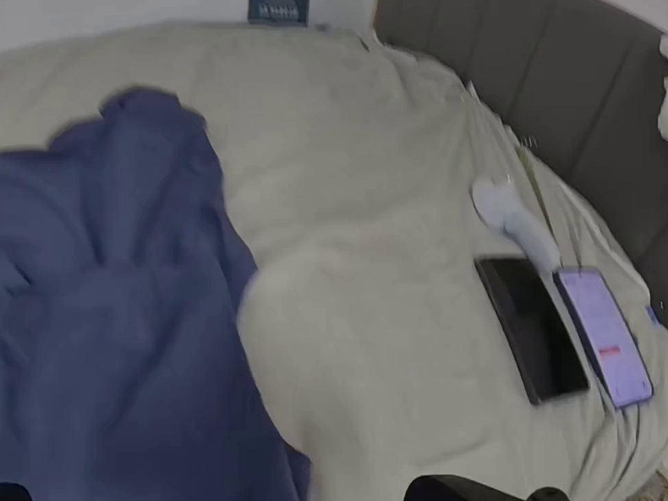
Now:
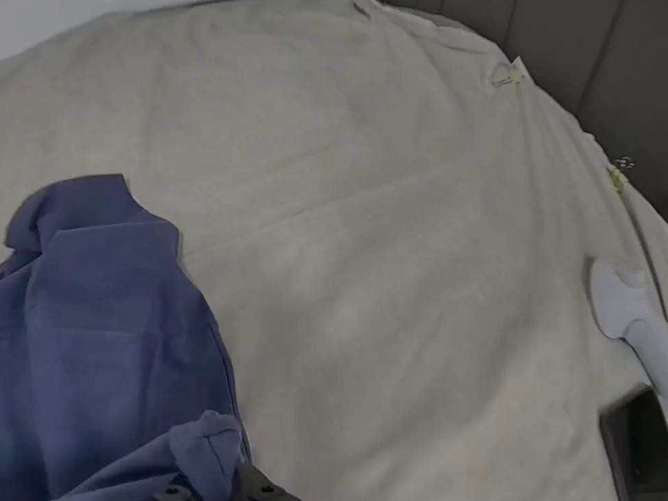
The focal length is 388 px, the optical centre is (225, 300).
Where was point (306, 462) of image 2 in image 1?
[256, 218]
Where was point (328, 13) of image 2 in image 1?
[340, 44]
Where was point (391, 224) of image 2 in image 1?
[334, 140]
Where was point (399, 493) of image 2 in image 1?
[311, 242]
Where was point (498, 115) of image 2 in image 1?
[438, 111]
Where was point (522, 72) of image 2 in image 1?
[471, 92]
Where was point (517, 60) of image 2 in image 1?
[469, 84]
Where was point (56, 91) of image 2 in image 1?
[131, 58]
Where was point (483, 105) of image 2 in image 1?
[428, 104]
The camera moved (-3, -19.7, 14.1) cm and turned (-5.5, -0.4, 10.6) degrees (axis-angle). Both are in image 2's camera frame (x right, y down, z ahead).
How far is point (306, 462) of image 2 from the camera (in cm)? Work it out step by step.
In image 1: (256, 218)
Lens distortion: too large to triangulate
Estimated depth ≈ 19.4 cm
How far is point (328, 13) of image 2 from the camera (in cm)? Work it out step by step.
In image 1: (340, 44)
Lens distortion: too large to triangulate
Estimated depth ≈ 53.0 cm
